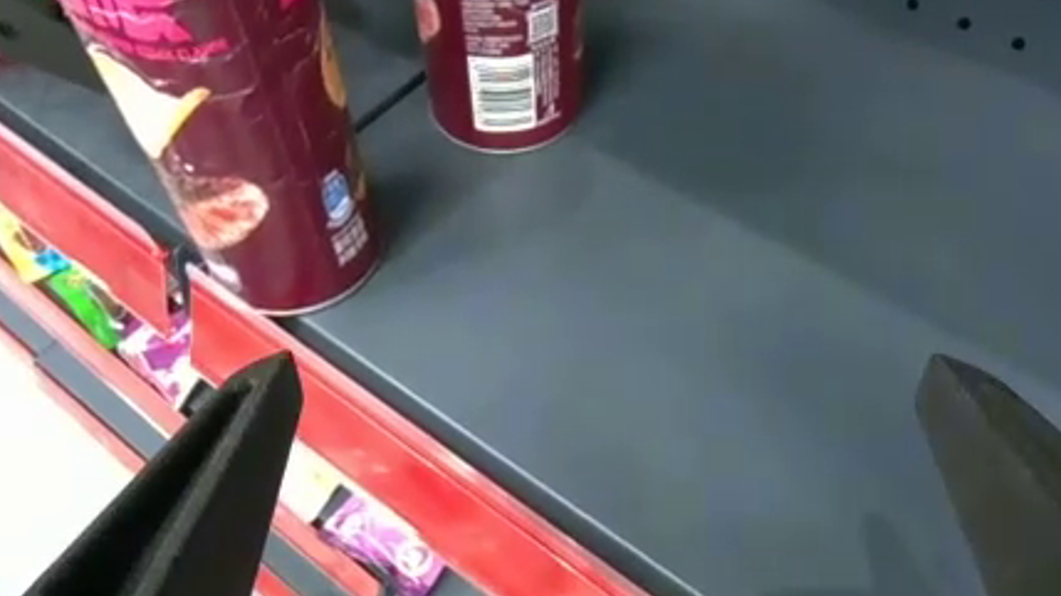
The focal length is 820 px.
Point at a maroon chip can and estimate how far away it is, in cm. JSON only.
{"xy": [204, 33], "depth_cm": 19.0}
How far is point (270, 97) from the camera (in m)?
0.214
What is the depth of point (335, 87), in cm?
23.8
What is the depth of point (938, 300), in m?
0.293
